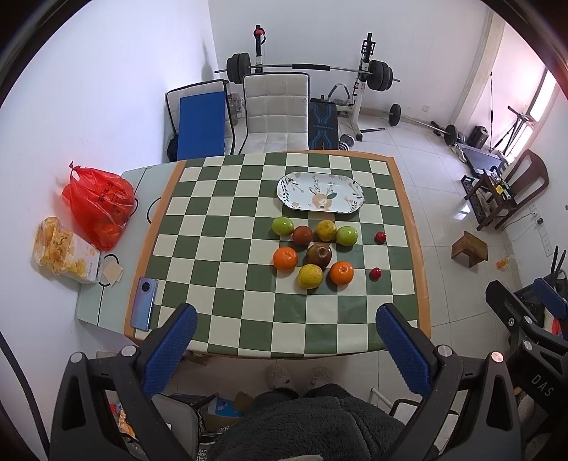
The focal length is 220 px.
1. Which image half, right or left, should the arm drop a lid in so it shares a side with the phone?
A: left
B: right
A
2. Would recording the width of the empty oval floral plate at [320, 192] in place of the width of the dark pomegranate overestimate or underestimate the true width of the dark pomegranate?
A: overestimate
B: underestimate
A
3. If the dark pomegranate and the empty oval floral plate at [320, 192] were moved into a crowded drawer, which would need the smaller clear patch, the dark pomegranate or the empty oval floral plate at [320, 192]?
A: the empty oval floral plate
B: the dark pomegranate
B
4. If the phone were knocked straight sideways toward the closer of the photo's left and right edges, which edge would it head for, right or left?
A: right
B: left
B
